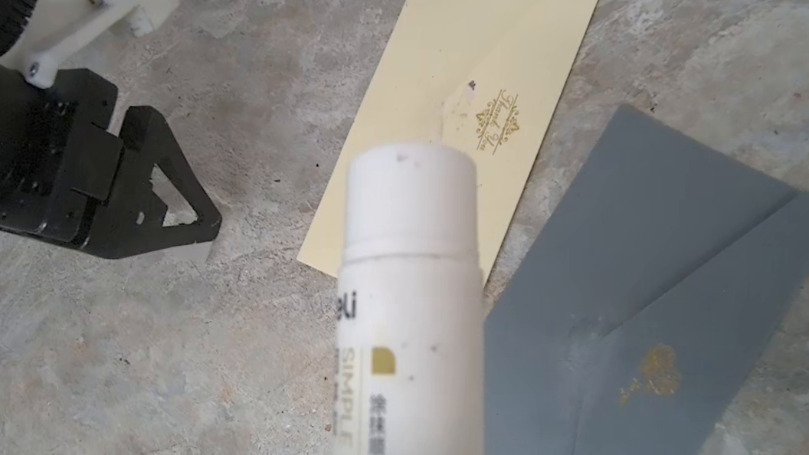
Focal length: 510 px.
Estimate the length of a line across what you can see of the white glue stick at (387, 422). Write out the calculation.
True size: about 2.3 cm
Opposite edges: (332, 422), (482, 422)
Size in pixels = 482 - 332 = 150 px
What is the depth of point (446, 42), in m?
0.310
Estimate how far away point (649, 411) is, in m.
0.239
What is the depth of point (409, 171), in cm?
8.6
